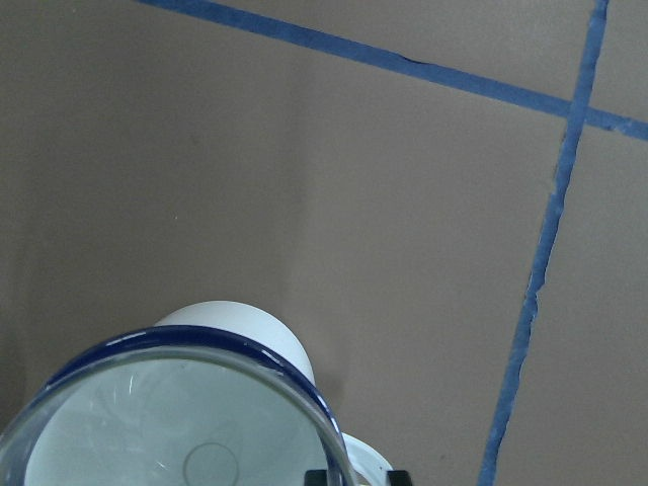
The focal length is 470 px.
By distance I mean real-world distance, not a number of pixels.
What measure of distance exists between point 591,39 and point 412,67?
0.10 m

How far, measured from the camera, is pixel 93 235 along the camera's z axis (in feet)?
0.78

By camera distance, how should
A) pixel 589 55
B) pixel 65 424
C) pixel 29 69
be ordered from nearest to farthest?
pixel 65 424
pixel 29 69
pixel 589 55

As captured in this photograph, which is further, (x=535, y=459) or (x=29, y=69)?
(x=535, y=459)

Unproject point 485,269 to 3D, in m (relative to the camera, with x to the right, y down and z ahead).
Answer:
(0.088, 0.013, 0.257)

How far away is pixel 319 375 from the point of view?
251mm

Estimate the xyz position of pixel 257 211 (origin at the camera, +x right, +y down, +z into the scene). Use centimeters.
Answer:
(-3.5, -1.8, 24.6)

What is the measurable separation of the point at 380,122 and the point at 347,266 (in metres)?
0.08

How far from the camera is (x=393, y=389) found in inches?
10.02

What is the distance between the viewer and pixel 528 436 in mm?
262

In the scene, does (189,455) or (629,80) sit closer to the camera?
(189,455)

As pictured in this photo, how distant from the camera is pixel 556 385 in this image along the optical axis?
10.33 inches

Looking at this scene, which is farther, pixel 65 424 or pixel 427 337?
pixel 427 337

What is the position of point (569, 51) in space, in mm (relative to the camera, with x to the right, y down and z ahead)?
(134, -106, 256)

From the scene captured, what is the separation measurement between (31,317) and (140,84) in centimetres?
13.0

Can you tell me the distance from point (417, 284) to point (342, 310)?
0.141ft

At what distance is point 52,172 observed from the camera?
23.6 cm

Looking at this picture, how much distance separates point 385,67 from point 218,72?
0.09m

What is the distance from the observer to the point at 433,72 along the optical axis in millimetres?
251

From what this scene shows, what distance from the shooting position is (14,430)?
6.11 inches

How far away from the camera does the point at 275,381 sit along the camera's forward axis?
15.6cm

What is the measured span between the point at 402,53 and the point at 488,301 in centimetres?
14.1

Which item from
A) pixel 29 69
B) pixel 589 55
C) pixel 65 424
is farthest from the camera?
pixel 589 55
